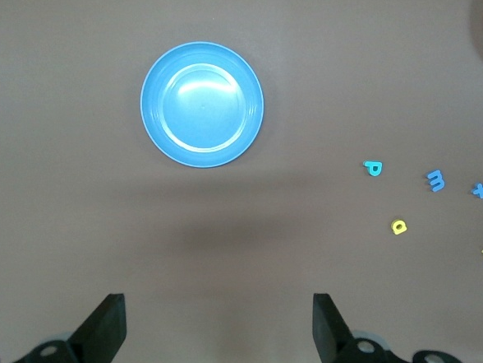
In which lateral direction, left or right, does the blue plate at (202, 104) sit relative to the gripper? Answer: left
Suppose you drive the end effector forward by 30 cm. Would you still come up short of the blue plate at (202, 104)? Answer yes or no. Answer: yes
